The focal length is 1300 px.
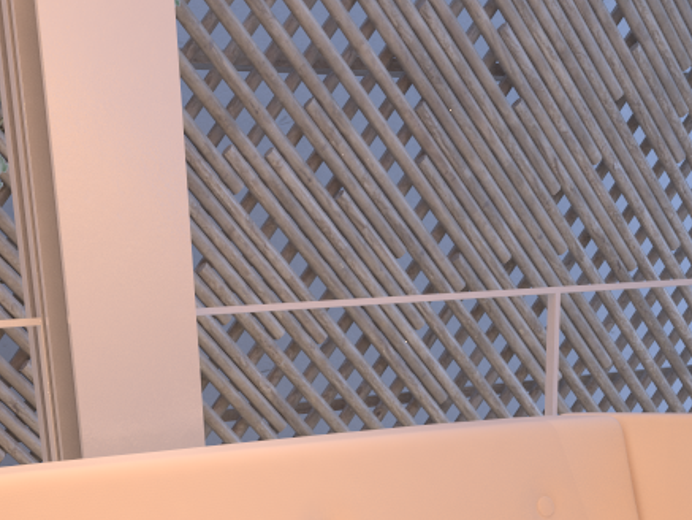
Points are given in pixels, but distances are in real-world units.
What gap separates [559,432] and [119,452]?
19.4 inches

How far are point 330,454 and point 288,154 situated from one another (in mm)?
2385

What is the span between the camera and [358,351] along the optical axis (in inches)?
145

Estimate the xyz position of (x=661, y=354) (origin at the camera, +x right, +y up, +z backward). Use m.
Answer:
(0.97, -0.28, -4.43)

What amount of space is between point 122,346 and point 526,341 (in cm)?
260

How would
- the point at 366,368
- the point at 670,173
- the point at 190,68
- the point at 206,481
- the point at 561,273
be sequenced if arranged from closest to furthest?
the point at 206,481, the point at 190,68, the point at 366,368, the point at 561,273, the point at 670,173

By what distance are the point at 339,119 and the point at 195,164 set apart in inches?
16.6

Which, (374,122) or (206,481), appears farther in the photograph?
(374,122)

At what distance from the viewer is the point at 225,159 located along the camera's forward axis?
11.5ft

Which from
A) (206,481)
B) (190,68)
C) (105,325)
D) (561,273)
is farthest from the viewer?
(561,273)

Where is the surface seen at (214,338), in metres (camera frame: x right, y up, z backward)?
(-0.31, -0.16, -3.45)

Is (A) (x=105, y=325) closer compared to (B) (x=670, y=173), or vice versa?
(A) (x=105, y=325)

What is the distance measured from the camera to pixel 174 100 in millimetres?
1608

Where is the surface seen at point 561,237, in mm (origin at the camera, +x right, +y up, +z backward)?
(592, 45, -4113)

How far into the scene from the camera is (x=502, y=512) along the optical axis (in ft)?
4.30

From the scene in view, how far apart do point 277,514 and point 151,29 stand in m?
0.60

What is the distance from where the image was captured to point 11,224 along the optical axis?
316 cm

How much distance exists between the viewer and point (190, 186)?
3442 mm

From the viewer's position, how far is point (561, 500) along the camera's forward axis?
1.35 m

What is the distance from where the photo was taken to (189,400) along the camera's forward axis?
5.21ft

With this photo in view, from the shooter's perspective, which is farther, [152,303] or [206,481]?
[152,303]

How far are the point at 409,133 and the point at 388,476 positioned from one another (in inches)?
105

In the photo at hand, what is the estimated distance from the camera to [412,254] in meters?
3.82
